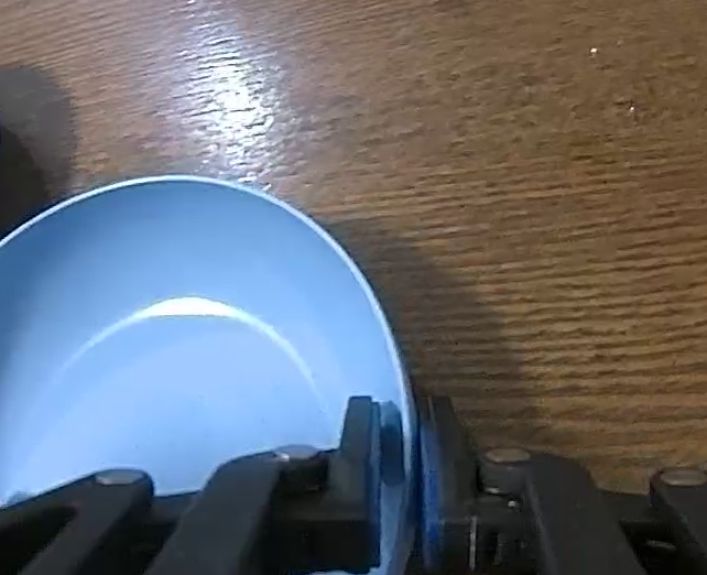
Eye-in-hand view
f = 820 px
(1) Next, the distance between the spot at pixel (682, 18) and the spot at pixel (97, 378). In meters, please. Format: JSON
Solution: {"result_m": 0.178}
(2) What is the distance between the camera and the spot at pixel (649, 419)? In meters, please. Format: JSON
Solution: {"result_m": 0.159}
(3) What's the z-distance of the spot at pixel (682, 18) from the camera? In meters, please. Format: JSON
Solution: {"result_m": 0.202}
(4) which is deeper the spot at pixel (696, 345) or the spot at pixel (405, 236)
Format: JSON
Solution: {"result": "spot at pixel (405, 236)"}
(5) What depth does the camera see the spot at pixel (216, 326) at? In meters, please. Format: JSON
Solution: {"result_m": 0.180}
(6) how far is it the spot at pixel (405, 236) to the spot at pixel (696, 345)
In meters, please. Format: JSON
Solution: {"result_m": 0.074}
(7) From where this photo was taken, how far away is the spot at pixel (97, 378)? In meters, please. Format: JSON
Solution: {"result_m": 0.185}
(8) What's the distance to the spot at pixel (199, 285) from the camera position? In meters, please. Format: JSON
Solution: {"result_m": 0.183}
